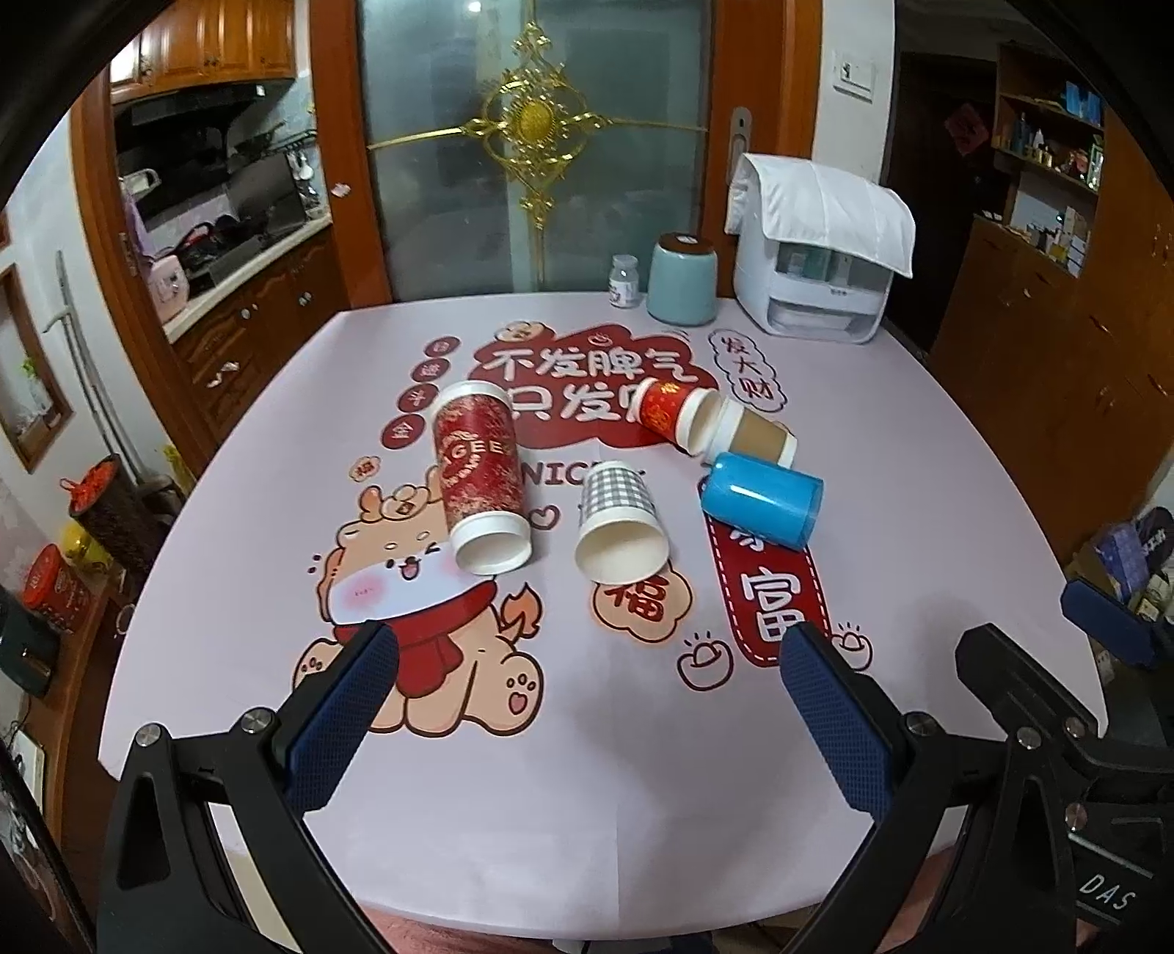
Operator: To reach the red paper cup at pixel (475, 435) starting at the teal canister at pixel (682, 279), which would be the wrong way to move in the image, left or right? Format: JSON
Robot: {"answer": "right"}
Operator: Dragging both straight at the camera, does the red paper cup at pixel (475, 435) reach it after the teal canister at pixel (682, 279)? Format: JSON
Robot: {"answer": "no"}
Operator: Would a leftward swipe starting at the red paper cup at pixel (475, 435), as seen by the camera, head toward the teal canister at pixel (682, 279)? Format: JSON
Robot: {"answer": "no"}
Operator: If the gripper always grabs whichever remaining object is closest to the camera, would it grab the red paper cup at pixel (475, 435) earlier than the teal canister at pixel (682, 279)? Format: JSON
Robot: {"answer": "yes"}
